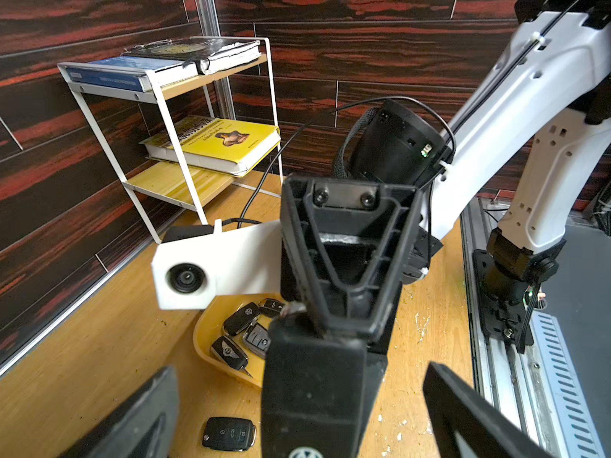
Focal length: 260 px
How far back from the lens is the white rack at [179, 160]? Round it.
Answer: Approximately 38 cm.
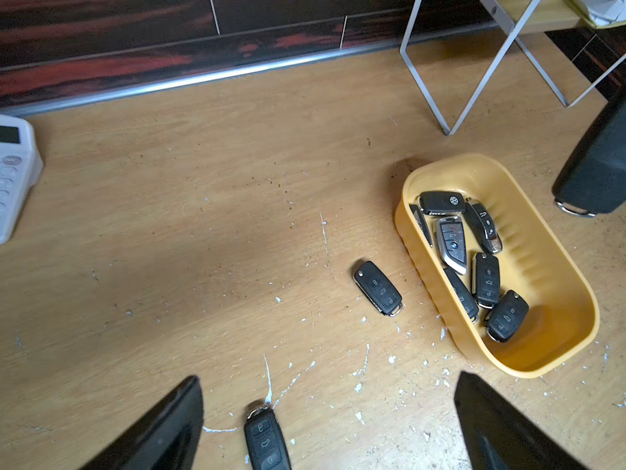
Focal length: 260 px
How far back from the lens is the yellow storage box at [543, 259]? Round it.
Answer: Approximately 32 cm.
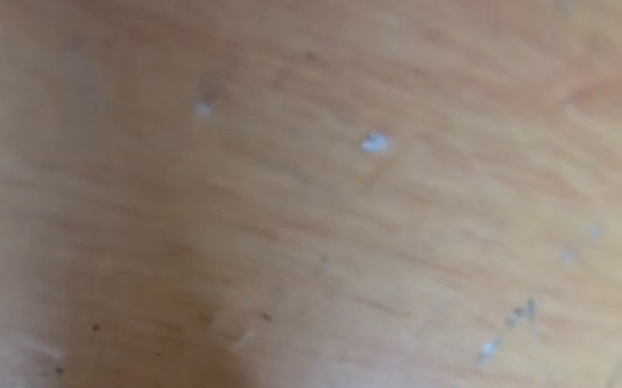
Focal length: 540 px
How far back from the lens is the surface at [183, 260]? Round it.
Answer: Approximately 7 cm.
